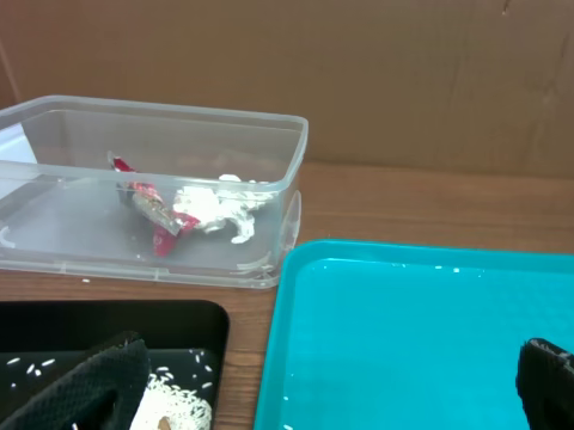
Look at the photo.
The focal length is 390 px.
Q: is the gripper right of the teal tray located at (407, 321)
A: No
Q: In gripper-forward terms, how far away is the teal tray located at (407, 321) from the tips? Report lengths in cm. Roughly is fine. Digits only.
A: 19
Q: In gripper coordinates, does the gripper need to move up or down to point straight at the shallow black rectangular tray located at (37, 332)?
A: down
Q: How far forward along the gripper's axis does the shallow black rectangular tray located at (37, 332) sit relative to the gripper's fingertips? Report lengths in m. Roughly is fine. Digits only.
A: 0.13
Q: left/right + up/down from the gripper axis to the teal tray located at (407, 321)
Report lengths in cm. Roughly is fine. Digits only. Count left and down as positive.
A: [-6, 15]
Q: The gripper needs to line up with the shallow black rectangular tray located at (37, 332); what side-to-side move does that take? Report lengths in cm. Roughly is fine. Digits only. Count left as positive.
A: 21
